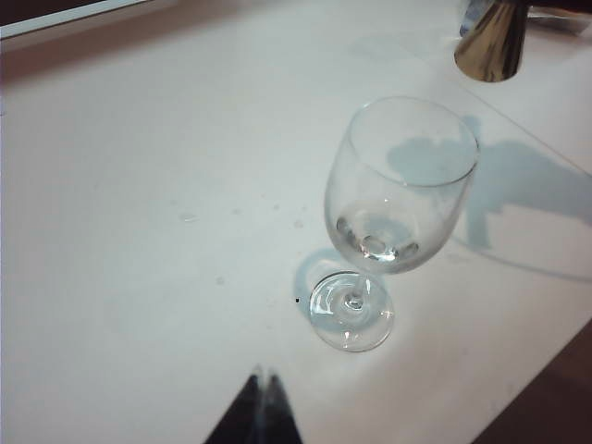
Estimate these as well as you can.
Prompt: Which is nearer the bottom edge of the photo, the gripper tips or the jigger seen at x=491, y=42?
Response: the gripper tips

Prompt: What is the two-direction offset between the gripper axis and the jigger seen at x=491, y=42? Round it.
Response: 15 cm to the right, then 4 cm up

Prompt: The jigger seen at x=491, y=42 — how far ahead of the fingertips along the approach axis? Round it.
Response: 28 cm

